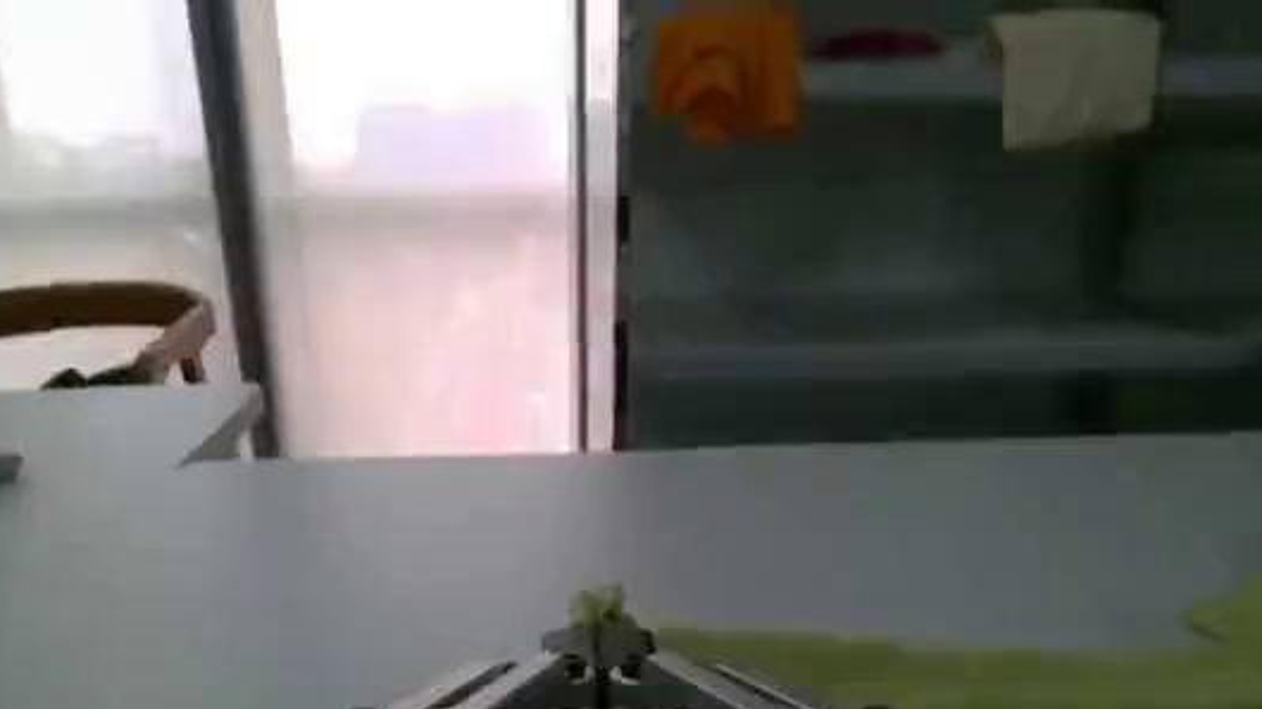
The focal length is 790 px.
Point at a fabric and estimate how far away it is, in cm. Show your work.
Location: (1077, 53)
Edge pixels: (1002, 83), (1158, 66)
Apparent size = √((1158 − 1002)² + (83 − 66)²) = 157 px
Physical size ≈ 19.9 cm
Depth = focal length × physical size / apparent size = 790 × 19.9 / 157 = 100.1 cm
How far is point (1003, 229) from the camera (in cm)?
140.1
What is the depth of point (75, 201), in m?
1.580
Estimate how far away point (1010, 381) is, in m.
1.449
